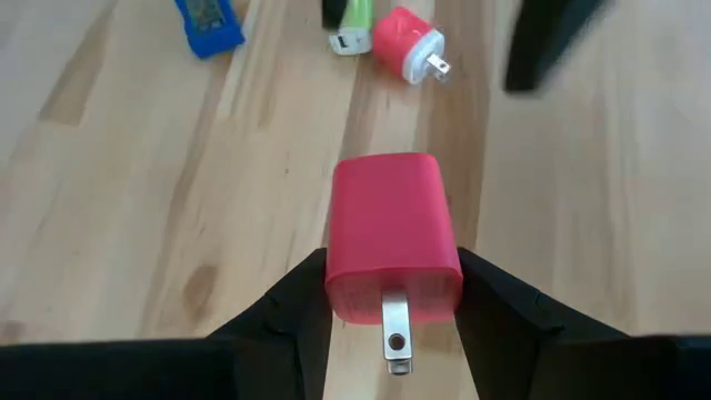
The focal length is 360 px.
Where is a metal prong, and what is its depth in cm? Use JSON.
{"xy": [396, 316], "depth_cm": 8.1}
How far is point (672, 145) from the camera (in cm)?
21.1
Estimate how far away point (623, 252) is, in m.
0.197
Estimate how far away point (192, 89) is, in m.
0.241
